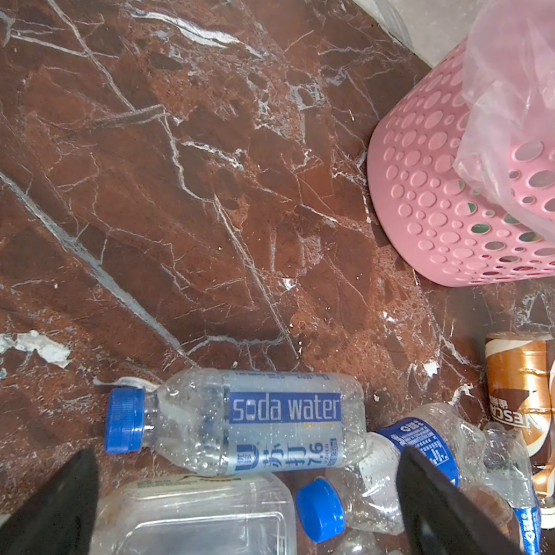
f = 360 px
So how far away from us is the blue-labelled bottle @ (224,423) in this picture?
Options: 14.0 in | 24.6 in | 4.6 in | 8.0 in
8.0 in

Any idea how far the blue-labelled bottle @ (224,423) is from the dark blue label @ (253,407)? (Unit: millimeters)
19 mm

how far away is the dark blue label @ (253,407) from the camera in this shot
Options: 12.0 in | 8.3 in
8.3 in

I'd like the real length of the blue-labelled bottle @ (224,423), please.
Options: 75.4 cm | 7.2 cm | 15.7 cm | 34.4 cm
15.7 cm

